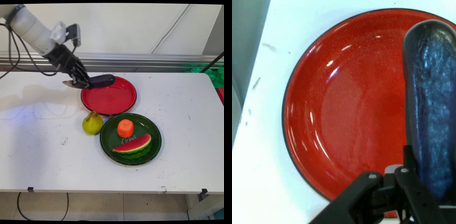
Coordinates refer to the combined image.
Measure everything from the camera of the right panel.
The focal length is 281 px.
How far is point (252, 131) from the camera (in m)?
0.355
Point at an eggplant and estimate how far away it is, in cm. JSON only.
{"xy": [435, 108], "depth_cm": 15.3}
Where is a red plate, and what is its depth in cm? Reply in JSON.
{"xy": [348, 108], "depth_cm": 34.6}
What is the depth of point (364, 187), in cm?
12.5
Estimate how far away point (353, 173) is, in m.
0.324
